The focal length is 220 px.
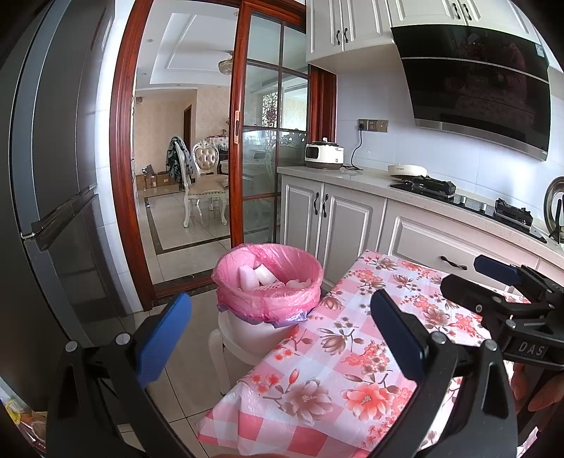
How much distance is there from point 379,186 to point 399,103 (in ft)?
2.622

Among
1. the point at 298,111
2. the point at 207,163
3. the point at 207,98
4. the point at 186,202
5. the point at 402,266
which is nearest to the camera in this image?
the point at 402,266

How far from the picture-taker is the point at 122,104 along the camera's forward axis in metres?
0.743

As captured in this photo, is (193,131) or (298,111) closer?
(298,111)

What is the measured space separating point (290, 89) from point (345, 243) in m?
1.212

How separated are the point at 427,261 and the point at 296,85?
150.8 cm

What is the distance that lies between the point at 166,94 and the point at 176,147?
326.6 centimetres

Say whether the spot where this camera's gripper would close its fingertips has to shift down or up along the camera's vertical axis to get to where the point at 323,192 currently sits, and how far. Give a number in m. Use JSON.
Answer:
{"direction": "up", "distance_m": 0.244}

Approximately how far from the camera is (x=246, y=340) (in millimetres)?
448

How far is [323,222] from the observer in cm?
118.4

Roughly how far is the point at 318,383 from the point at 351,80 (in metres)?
1.829

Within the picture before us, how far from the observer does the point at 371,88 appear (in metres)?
1.226

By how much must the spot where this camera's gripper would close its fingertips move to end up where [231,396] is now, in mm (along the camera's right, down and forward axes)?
(-79, 225, 134)

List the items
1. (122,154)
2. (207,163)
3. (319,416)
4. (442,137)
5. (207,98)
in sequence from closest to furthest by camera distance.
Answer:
(319,416) < (122,154) < (442,137) < (207,163) < (207,98)

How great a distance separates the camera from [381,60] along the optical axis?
93.8 centimetres

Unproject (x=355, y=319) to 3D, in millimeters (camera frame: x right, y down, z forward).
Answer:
(156, 185, 416)

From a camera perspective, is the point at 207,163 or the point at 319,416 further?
the point at 207,163

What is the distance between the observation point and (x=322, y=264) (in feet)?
4.106

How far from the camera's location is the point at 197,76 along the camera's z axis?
346.6 cm

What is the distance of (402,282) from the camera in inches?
21.07

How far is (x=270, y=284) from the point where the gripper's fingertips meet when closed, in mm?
442

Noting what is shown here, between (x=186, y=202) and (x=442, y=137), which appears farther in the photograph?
(x=186, y=202)

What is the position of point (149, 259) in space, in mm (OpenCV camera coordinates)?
(-1203, 250, 1714)

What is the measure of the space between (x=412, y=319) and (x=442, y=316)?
47.7 cm

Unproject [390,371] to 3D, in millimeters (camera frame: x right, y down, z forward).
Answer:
(187, 240, 282)

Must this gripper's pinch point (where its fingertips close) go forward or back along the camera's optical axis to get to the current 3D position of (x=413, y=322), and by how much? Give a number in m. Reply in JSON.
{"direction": "back", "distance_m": 0.054}

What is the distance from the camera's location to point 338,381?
281 millimetres
